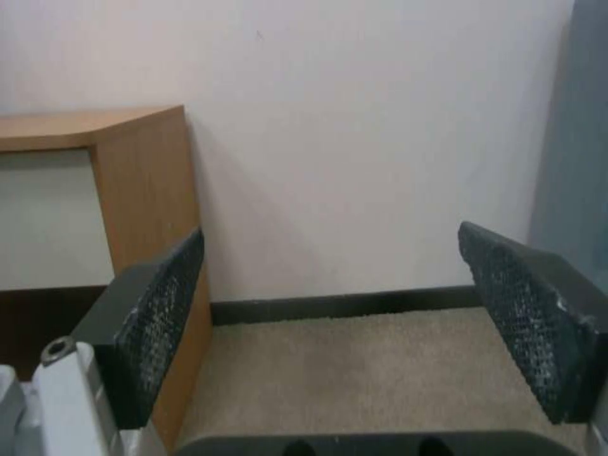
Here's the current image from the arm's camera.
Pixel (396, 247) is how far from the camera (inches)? approximately 32 in
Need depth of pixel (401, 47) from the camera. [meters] approximately 0.68 m
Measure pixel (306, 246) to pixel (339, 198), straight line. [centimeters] approximately 13 cm
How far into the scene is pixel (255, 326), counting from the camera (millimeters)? approximately 846 mm
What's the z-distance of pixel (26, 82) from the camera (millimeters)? approximately 673 mm
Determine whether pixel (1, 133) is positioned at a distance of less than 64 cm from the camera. yes
